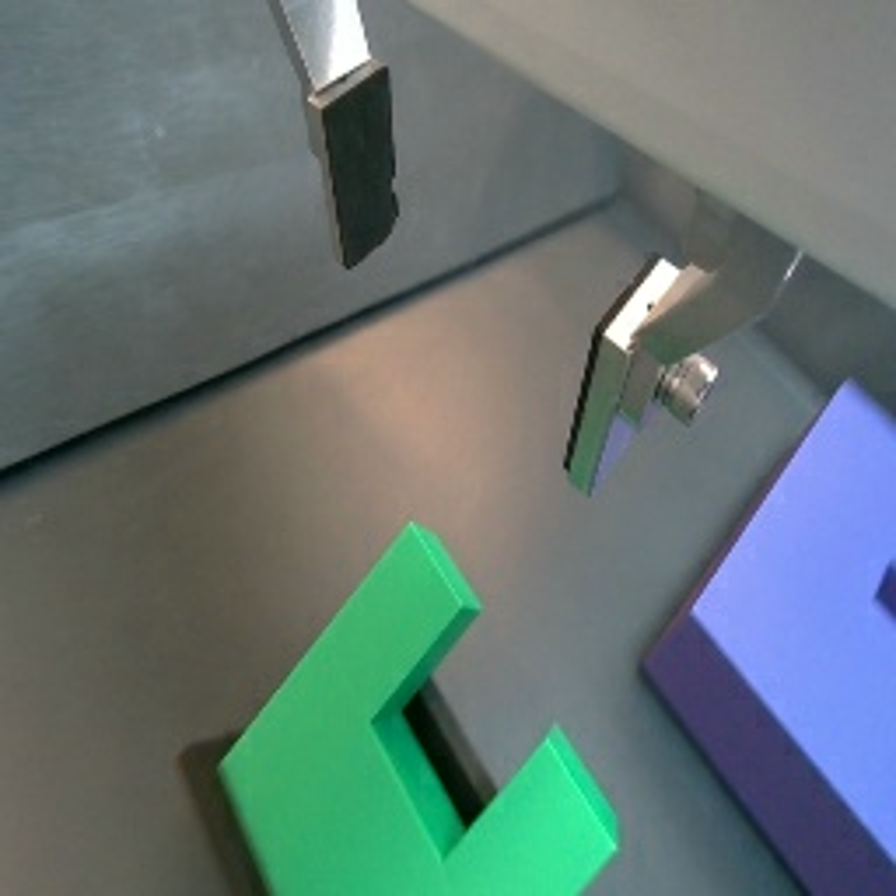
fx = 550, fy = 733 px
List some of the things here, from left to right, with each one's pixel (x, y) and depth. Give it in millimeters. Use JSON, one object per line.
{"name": "green plastic block", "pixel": [330, 789], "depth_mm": 185}
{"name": "purple plastic block", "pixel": [782, 666], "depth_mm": 251}

